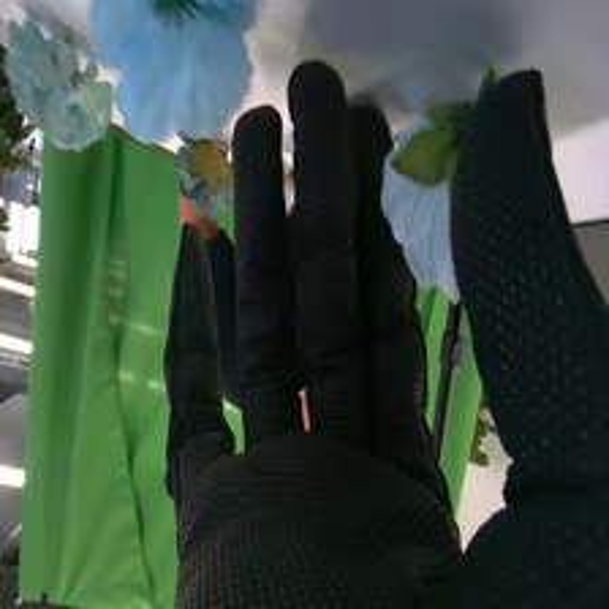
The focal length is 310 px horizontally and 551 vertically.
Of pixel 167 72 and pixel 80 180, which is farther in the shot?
pixel 80 180

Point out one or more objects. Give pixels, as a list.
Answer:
- pale flower [422, 210]

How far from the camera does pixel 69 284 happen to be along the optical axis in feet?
3.64

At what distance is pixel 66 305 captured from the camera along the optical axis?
3.652 feet

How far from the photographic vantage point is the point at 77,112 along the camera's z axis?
157 millimetres

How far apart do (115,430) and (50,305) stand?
33.9 cm

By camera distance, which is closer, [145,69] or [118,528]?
[145,69]

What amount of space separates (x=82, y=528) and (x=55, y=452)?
7.72 inches

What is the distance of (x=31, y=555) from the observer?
1137 mm

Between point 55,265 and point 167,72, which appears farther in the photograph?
point 55,265

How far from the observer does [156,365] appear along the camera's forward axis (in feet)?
3.94

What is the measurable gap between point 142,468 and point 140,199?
59.3 centimetres

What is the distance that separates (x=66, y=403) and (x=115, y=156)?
55.0 cm

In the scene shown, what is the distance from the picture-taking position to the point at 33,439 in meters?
1.11

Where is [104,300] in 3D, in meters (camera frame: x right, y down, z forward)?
(-0.763, -0.004, 1.148)

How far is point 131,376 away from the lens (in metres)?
1.19

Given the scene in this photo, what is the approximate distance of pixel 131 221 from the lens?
1142mm

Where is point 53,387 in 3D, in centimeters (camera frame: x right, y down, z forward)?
(-92.8, 17.5, 110.9)
